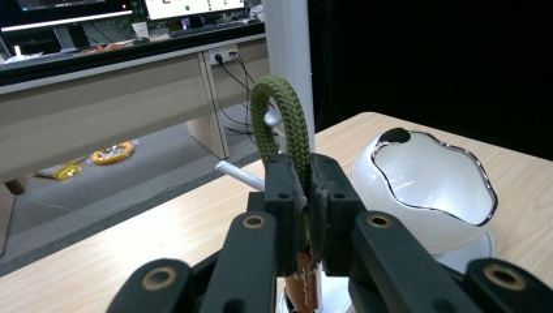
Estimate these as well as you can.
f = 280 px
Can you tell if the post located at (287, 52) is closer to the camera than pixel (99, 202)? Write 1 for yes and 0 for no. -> 1
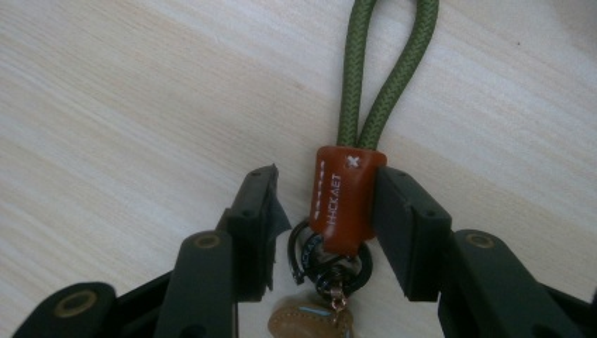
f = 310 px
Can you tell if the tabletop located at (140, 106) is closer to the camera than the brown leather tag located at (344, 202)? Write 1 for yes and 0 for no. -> 0
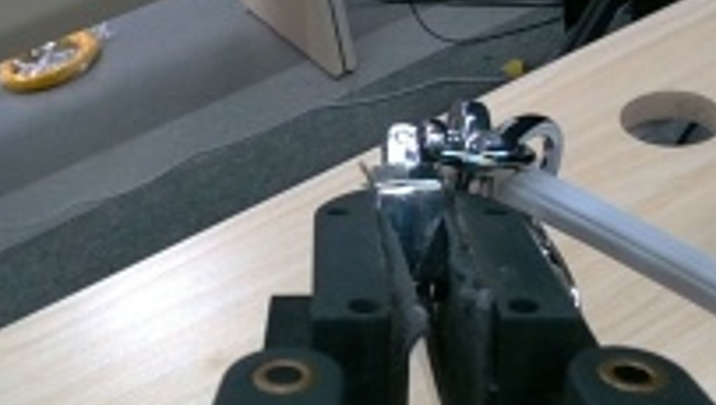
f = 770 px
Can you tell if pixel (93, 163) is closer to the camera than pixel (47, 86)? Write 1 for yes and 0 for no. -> 1
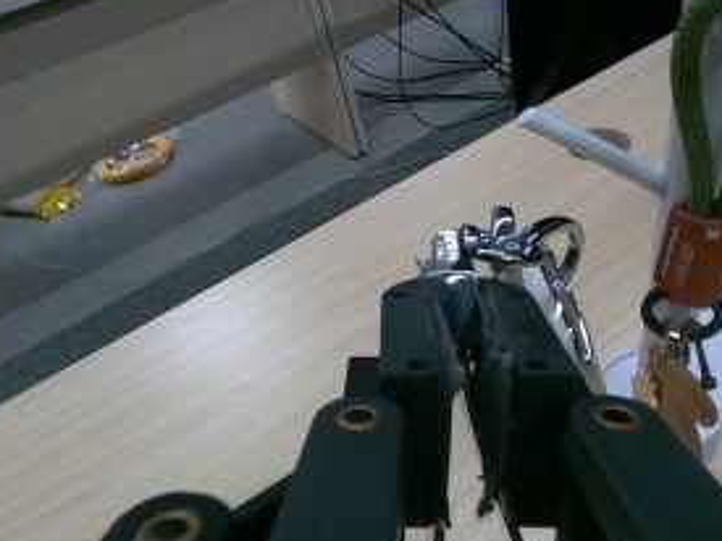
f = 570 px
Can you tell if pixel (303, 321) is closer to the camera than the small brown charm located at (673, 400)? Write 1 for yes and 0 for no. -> 0
